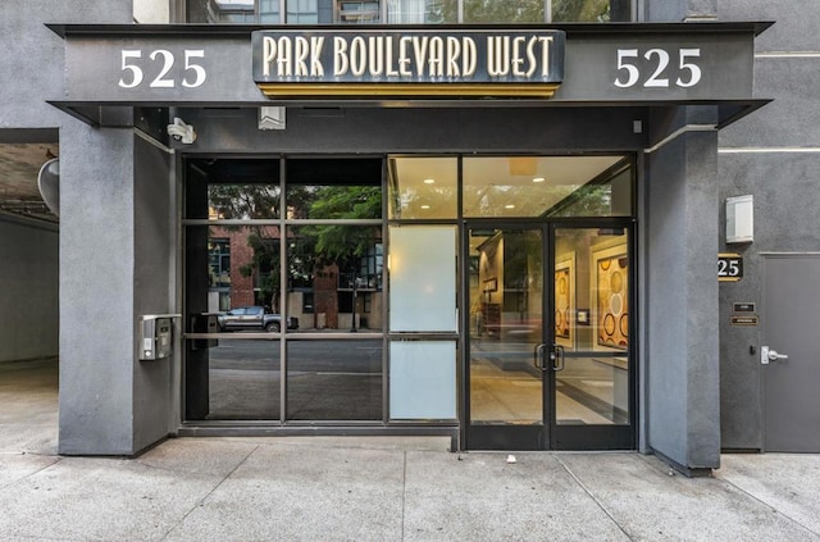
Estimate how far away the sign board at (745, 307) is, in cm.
552.7
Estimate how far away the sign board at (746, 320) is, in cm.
552.3
